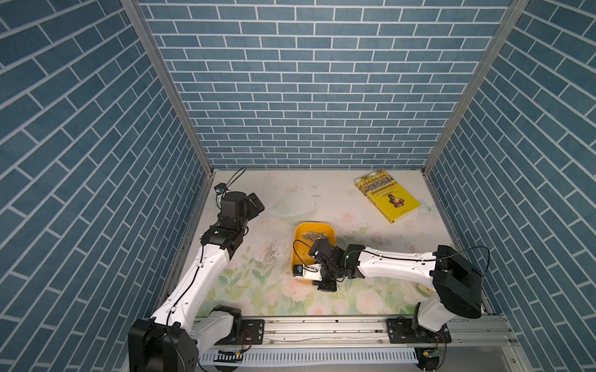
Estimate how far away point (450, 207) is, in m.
1.082
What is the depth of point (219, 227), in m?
0.605
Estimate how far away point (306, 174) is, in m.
1.208
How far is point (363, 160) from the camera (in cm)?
123.1
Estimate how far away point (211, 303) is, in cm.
81.0
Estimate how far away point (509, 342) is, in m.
0.739
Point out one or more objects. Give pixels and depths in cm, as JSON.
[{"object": "yellow paperback book", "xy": [395, 203], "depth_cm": 105.4}]
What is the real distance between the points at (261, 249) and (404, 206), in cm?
66.4
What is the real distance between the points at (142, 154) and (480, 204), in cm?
124.6
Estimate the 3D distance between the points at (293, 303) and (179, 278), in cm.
44.9
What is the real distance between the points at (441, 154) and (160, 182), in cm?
127.2
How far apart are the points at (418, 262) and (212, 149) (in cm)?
106.0
